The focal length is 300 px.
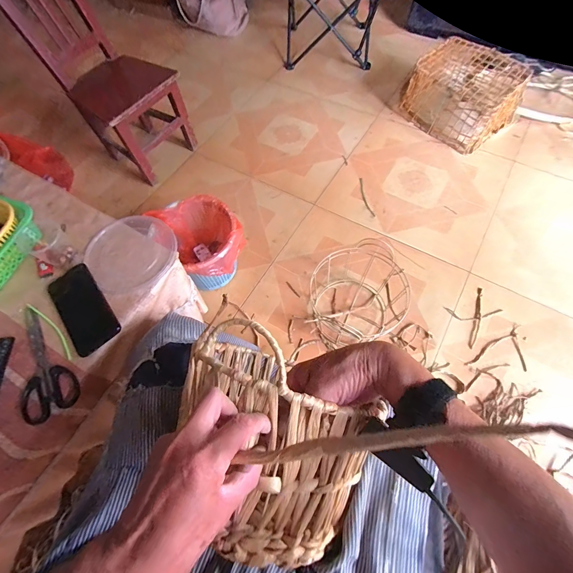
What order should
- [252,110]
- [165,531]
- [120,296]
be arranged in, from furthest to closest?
[252,110] → [120,296] → [165,531]

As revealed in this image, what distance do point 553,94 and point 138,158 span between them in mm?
1788

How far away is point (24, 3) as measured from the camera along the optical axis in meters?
0.85

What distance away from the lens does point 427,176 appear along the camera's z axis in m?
1.16

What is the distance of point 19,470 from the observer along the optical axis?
0.44 metres

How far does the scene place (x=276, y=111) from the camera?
1.37m

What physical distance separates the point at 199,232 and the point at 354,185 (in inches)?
24.48

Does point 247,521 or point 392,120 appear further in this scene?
point 392,120

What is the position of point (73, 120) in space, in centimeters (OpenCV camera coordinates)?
(-98.6, -76.9, 137.7)

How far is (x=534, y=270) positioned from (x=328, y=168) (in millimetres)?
798

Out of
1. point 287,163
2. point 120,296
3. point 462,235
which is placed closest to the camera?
point 120,296

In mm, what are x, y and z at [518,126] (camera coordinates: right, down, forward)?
(986, -679, 1262)

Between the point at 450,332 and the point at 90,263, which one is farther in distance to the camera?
the point at 450,332

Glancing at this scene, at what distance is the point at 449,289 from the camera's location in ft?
3.23

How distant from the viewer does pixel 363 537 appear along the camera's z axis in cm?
33.2

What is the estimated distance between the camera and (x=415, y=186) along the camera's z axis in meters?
1.14

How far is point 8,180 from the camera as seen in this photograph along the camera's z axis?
25.54 inches

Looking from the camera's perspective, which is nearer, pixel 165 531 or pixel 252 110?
pixel 165 531

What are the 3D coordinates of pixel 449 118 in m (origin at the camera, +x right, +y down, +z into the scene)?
(0.653, -0.672, 1.190)

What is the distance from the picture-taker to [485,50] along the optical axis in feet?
3.75

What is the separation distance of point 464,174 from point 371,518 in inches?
48.78

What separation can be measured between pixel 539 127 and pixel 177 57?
1.80 metres

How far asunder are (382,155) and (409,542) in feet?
4.07
